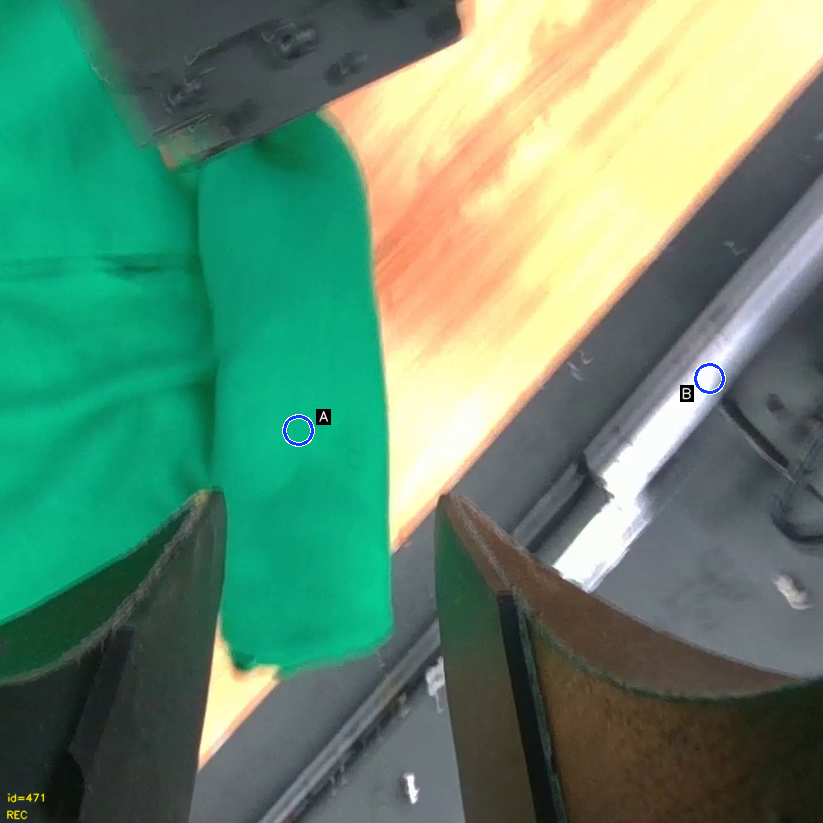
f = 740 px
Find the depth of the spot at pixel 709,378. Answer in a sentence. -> Relative to the camera, the spot at pixel 709,378 sits at a depth of 254 millimetres.
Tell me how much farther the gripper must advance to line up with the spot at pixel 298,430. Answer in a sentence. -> The forward distance from the fingertips along the gripper's pointing direction to the spot at pixel 298,430 is 45 millimetres.
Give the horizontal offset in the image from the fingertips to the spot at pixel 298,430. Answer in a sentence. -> I need to move sideways to line up with the spot at pixel 298,430, and the move is 9 millimetres to the left.
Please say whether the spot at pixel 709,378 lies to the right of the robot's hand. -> yes
